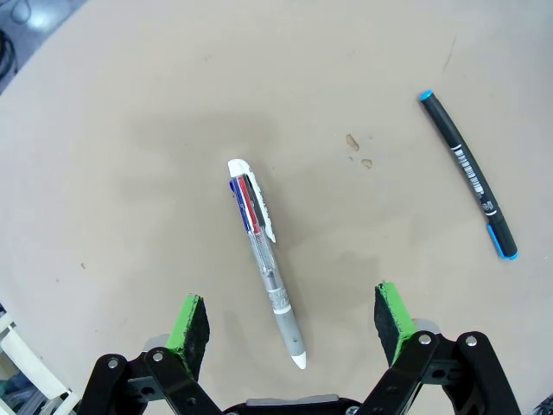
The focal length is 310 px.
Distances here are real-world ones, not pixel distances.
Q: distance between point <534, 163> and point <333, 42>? 16.2 cm
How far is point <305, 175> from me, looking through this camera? 16.9 cm
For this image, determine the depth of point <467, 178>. 16.8 cm
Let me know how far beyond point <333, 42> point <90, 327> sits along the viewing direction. 4.6 cm
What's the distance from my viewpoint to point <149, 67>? 15.3 cm
